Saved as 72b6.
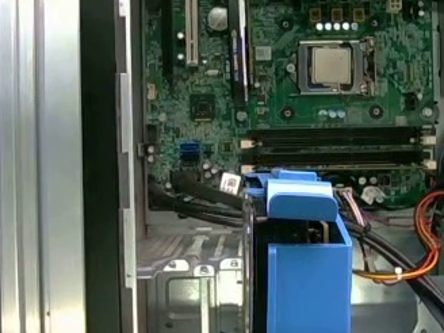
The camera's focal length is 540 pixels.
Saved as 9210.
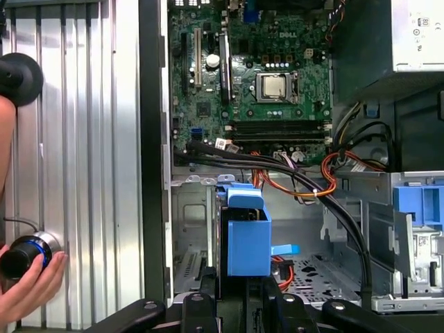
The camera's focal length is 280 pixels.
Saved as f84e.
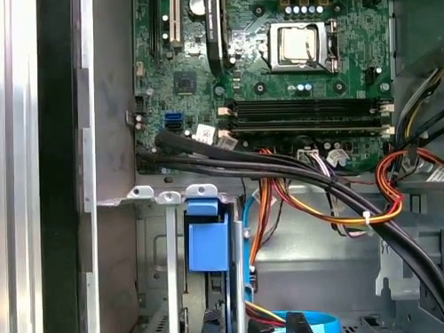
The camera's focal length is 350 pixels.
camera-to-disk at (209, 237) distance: 19.2 cm.
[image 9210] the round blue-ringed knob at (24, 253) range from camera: 39.1 cm.
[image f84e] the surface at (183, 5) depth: 34.4 cm.
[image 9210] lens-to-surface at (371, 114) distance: 43.2 cm.
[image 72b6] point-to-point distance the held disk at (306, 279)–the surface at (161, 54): 35.3 cm.
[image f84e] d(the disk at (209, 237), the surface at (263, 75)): 19.7 cm.
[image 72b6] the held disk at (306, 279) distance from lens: 12.6 cm.
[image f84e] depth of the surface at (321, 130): 30.0 cm.
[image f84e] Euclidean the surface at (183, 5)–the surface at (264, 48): 8.8 cm.
